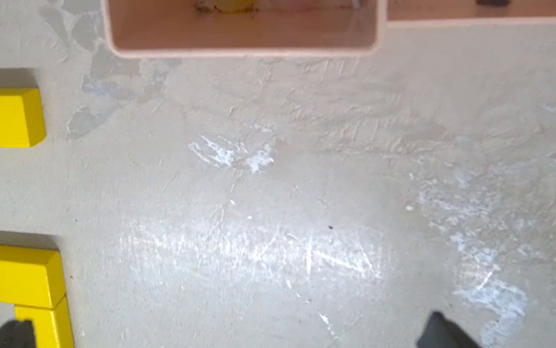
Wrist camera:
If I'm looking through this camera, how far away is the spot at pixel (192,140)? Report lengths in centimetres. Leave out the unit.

25.2

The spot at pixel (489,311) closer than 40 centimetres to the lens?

Yes

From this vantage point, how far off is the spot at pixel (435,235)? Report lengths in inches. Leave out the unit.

10.0

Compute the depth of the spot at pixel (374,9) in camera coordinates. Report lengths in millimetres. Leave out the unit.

133

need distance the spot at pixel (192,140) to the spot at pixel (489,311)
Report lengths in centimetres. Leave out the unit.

17.5

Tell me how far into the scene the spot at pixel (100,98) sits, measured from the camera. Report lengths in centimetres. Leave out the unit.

25.0

